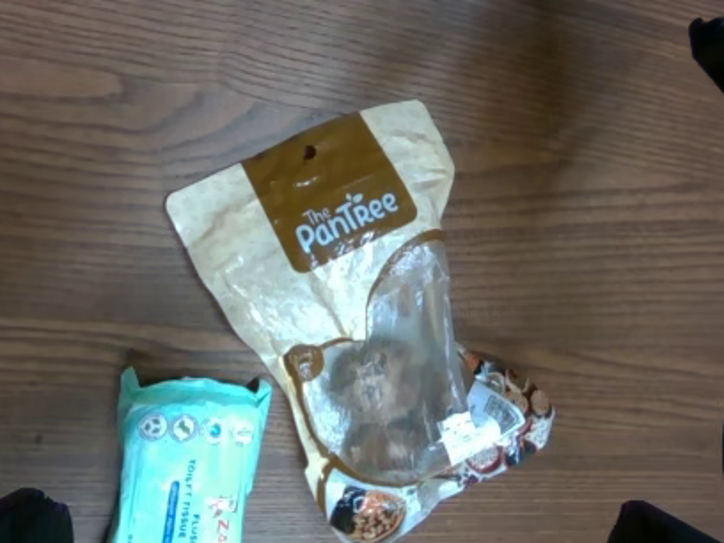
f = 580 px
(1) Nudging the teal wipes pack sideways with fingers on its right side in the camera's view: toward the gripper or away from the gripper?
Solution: Away from the gripper.
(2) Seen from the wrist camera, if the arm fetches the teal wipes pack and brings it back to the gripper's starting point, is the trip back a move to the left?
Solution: No.
